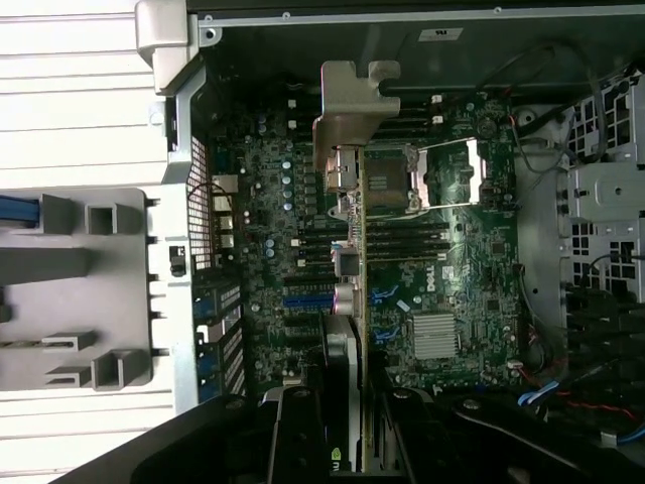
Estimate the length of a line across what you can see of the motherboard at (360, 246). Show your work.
Physical size: about 30.3 cm
Edge pixels: (220, 253), (516, 239)
Size in pixels = sqrt((516 - 220)^2 + (253 - 239)^2) = 296 px
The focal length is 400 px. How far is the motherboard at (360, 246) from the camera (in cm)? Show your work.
Depth = focal length * physical size / size in pixels = 400 * 30.3 / 296 = 40.9 cm
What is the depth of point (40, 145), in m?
0.418
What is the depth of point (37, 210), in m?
0.375
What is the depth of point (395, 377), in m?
0.404
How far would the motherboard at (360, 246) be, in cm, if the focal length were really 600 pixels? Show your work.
Depth = focal length * physical size / size in pixels = 600 * 30.3 / 296 = 61.4 cm
